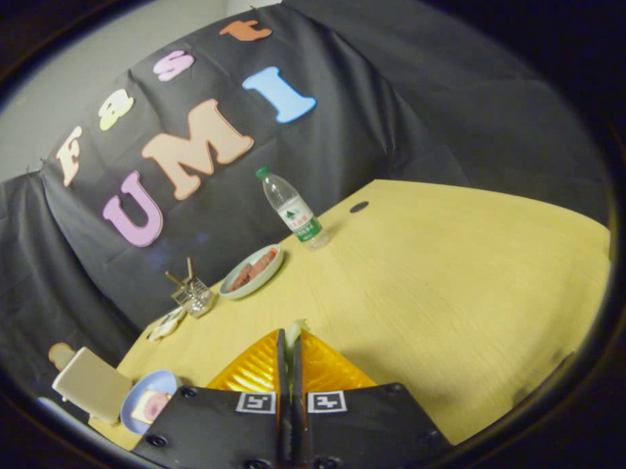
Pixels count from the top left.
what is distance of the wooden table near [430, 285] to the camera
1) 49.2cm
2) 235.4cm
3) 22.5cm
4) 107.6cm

3

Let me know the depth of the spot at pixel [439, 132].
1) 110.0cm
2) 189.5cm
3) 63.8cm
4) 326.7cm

3

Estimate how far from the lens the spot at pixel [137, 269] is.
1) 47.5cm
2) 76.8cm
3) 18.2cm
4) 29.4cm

2

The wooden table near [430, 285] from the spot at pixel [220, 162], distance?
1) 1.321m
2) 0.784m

2

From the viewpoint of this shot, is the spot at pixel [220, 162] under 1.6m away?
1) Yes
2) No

1

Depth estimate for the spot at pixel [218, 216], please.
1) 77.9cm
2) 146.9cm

1

